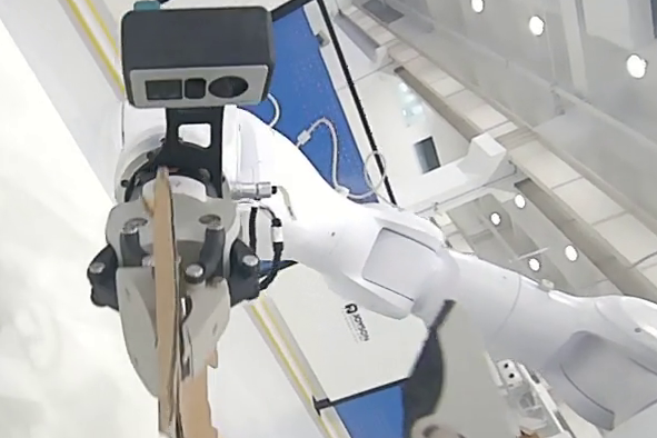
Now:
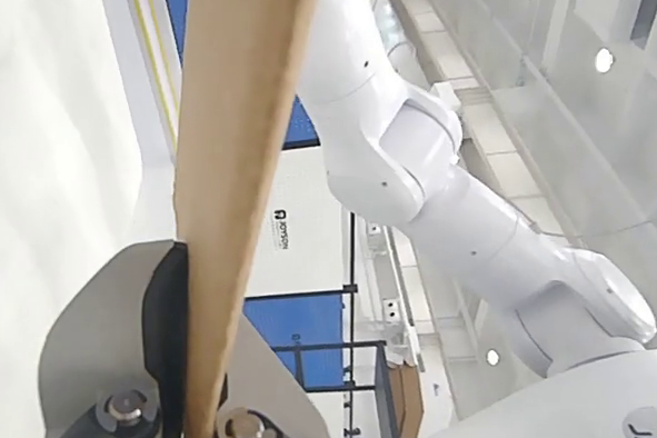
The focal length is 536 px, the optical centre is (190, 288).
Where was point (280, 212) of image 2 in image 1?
[351, 306]
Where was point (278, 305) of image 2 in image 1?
[372, 399]
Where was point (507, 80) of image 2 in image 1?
[546, 114]
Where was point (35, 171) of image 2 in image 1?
[75, 364]
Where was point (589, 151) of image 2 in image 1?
out of view
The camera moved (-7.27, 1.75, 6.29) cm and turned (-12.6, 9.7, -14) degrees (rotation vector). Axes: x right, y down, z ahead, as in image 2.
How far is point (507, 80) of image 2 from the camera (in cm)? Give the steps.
In image 1: (546, 114)
Lens distortion: too large to triangulate
Estimated depth ~ 544.2 cm
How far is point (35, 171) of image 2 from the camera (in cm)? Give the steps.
In image 1: (75, 364)
Lens distortion: small
Corrected for the turn = (75, 364) rotated by (12.6, -9.7, 14) degrees = (-25, 204)
Parallax in x = -25 - 35 = -60 px
Pixels from centre = -25 - 190 = -215 px
Depth = (focal length * move right - pixels from centre * move ahead) / parallax = (536 * (-7.27) - (-215) * 6.29) / (-60) = (-3896.72 - (-1352.35)) / (-60) = -2544.37 / (-60) = 42.4 cm
